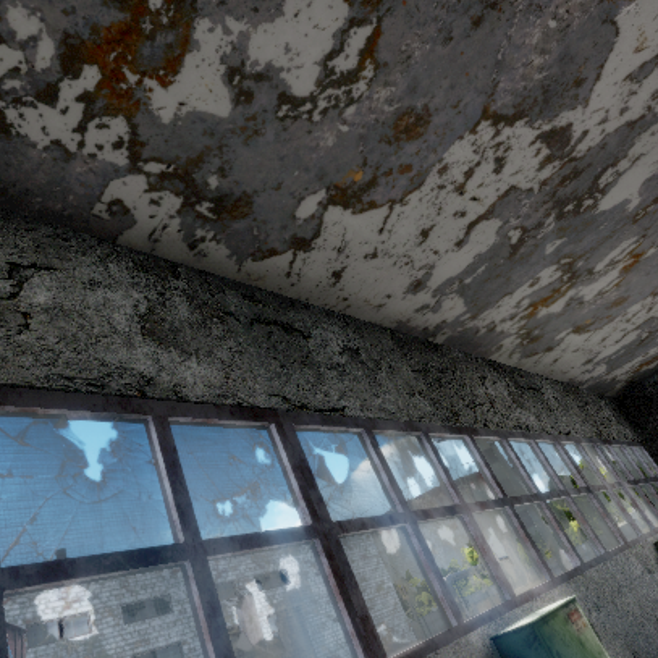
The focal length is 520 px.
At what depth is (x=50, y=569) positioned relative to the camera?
273 centimetres

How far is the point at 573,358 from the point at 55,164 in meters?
12.3

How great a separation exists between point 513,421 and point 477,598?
51461 millimetres

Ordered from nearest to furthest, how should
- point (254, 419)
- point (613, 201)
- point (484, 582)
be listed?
point (254, 419) → point (613, 201) → point (484, 582)

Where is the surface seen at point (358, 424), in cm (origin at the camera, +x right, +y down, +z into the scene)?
(33, 113, 593)

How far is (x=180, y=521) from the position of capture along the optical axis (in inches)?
138

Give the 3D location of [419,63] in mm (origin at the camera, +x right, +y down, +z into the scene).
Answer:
(790, -2311, 4928)

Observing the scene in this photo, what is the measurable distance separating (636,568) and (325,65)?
9.56 metres

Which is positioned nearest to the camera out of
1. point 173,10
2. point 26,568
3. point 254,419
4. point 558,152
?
point 26,568

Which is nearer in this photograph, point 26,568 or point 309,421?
point 26,568

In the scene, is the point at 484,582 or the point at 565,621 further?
the point at 484,582

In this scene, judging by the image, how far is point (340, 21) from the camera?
14.3 feet

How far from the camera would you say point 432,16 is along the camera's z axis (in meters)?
4.64

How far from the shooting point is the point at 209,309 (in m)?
5.37

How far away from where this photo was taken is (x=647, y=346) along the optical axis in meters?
14.8

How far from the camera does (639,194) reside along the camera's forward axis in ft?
26.9

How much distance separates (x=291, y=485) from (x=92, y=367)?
1996 mm

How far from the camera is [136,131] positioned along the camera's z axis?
14.2ft

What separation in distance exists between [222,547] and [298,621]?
34.1m

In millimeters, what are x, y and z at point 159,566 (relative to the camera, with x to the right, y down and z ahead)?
(-1120, 1569, 3207)

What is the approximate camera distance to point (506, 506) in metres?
7.22

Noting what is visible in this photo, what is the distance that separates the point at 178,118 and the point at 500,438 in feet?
23.1

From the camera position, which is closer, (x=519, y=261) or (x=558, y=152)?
(x=558, y=152)
